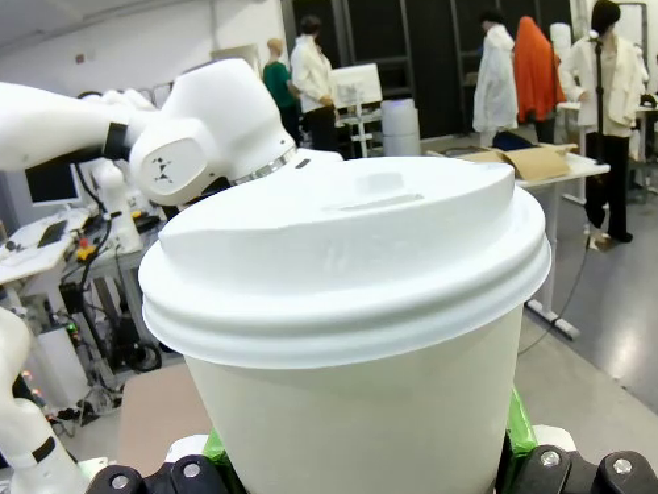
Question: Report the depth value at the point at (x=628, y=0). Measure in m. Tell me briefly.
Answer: The distance between the lens and the point at (x=628, y=0) is 5.99 m.

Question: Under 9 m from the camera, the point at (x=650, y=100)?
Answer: yes

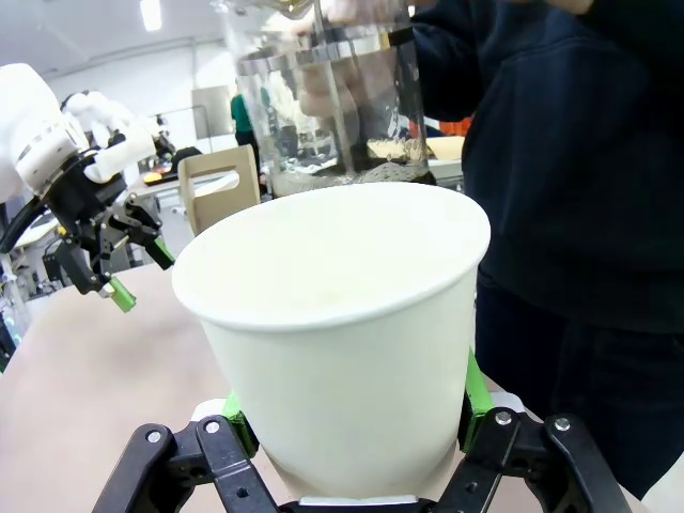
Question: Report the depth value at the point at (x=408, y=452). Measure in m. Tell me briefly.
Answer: The distance between the lens and the point at (x=408, y=452) is 0.09 m.

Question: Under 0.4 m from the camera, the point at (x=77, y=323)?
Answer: no

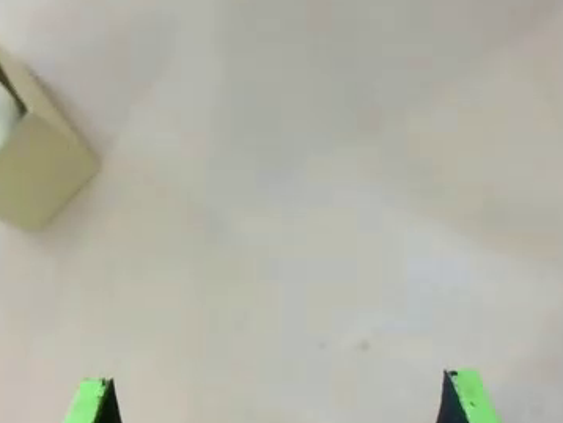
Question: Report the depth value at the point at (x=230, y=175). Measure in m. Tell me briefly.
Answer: The distance between the lens and the point at (x=230, y=175) is 0.41 m.

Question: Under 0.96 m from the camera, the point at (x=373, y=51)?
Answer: yes

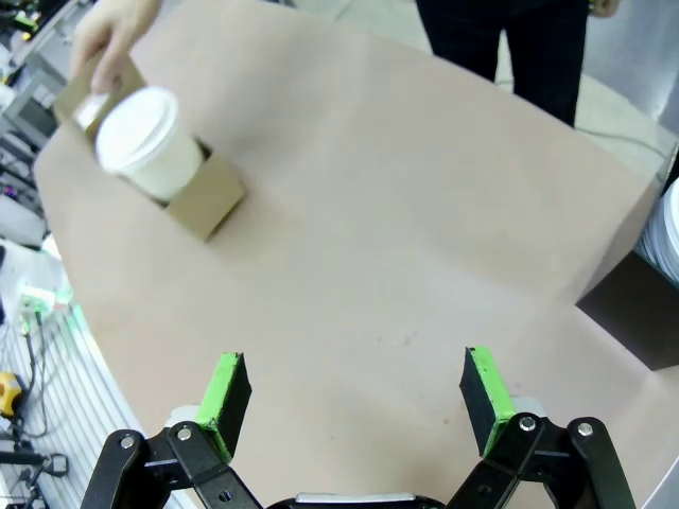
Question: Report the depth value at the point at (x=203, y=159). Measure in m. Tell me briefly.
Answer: The distance between the lens and the point at (x=203, y=159) is 0.40 m.

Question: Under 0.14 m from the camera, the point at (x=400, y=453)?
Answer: no

